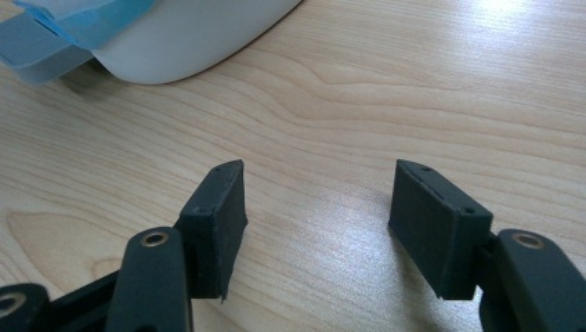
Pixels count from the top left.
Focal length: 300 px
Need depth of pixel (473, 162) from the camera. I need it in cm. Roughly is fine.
12 cm
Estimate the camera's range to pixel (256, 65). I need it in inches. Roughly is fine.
6 in
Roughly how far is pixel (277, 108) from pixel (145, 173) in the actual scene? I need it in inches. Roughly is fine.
3 in
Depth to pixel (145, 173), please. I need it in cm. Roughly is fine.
14 cm
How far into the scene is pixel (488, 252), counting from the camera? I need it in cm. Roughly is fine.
6 cm
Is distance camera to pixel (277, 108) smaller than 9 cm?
no
